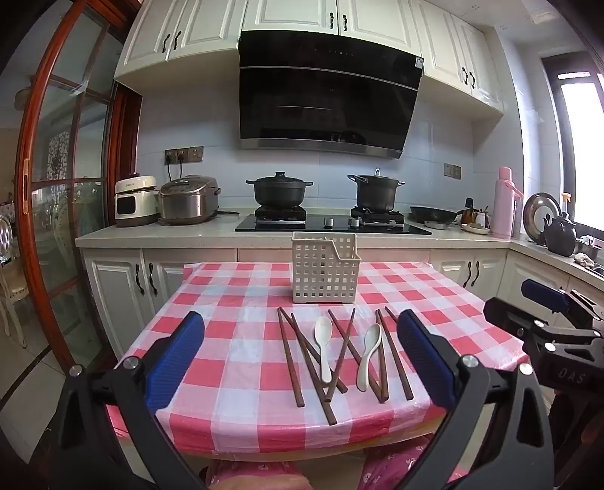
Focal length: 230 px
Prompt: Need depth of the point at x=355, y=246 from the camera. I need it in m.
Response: 0.535

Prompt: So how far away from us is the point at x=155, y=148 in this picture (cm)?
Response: 114.5

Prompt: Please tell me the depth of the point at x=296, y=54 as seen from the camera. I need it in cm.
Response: 79.0

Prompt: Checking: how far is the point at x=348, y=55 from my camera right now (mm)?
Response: 799

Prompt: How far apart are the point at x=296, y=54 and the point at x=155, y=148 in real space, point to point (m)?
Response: 0.988

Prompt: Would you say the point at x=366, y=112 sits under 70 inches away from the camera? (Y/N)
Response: Y

